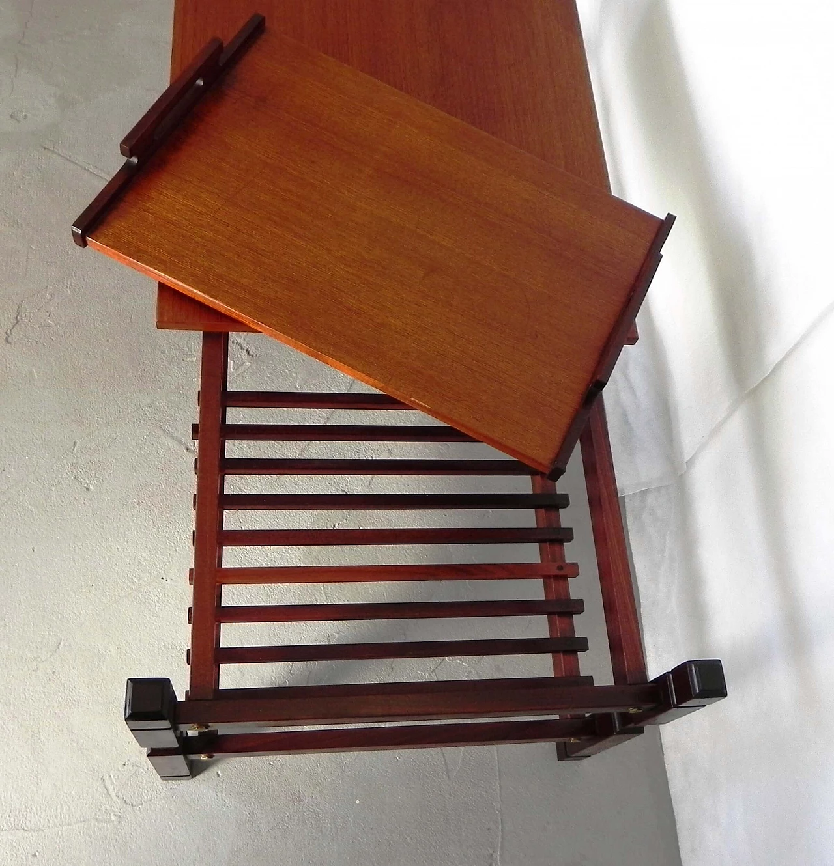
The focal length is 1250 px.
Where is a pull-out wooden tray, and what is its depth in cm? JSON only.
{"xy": [393, 249], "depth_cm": 120.5}
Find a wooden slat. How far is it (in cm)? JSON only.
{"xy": [416, 701], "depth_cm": 115.2}
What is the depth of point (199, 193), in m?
1.21
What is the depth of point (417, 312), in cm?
118.0
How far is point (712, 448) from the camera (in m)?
1.45
